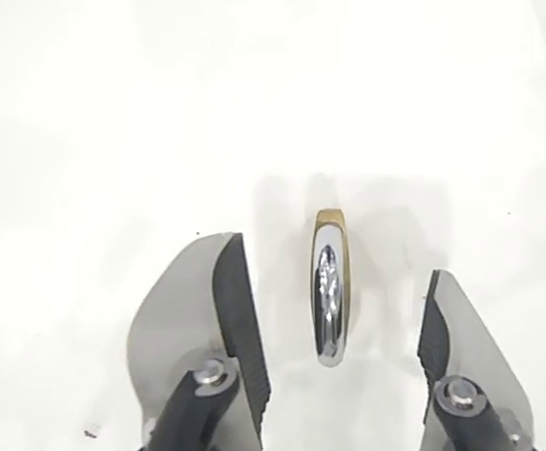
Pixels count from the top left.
Q: How far away from the viewer does the spot at pixel [88, 256] sit, in inches? Answer in JSON.
A: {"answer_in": 7.0}
Q: Determine whether the spot at pixel [133, 29] is positioned at a distance of less than 10 inches from the camera. Answer in JSON.
A: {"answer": true}
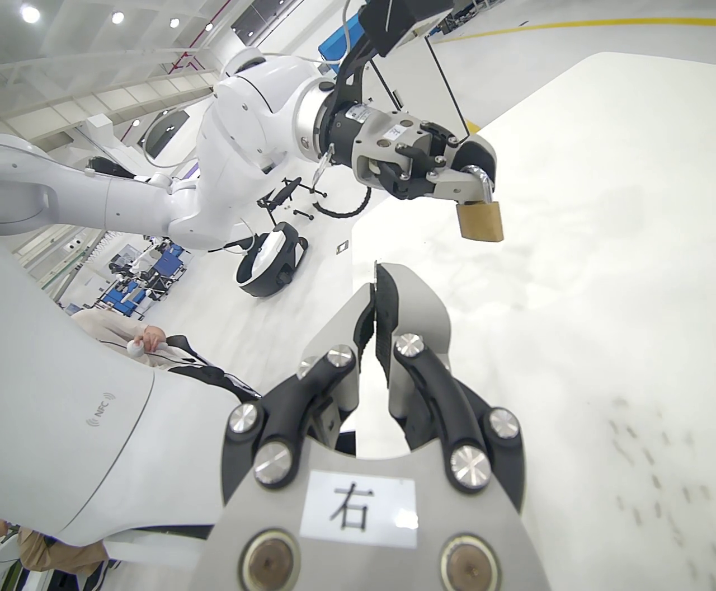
Q: How far away from the viewer does the brass lock at [479, 220] sit, in inches? Answer in JSON.
A: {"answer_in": 9.0}
Q: Determine whether the spot at pixel [518, 456] is positioned at a distance of less than 1 inch from the camera. Answer in JSON.
A: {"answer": false}
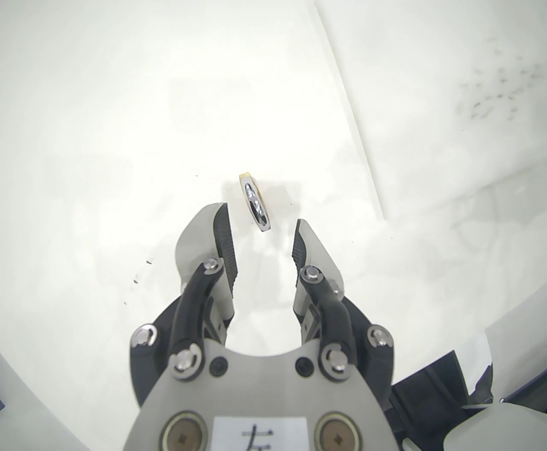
Q: How far away from the viewer does the padlock at [255, 200] sit, in inches? Answer in JSON.
A: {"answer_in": 4.7}
Q: Determine whether the spot at pixel [423, 37] is positioned at a distance of less than 3 inches from the camera. Answer in JSON.
A: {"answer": false}
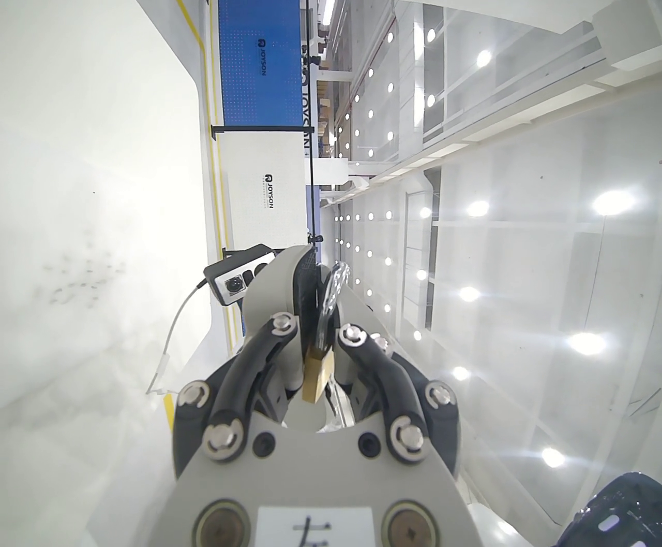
Q: How far away from the viewer does the shackle at [331, 292] sit, in inches? Answer in JSON.
A: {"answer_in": 4.4}
Q: Determine whether the spot at pixel [559, 115] is positioned at a distance of less than 80 inches from the camera. Answer in JSON.
A: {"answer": false}
